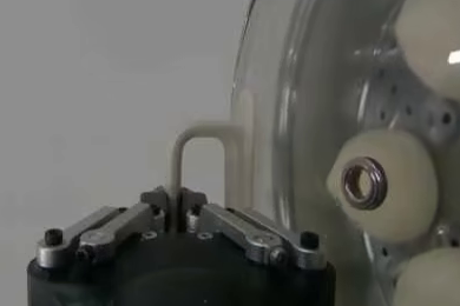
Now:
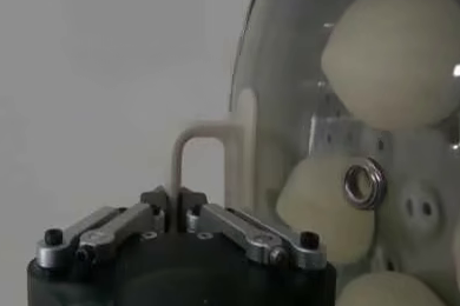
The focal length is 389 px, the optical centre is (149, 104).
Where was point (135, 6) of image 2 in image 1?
out of view
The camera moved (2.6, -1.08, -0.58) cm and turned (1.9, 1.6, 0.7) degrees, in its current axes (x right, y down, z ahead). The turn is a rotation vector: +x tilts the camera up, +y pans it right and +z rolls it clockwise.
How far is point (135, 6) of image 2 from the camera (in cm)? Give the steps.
Same point in image 1: out of view, so can't triangulate
Depth by eye ~ 56.3 cm
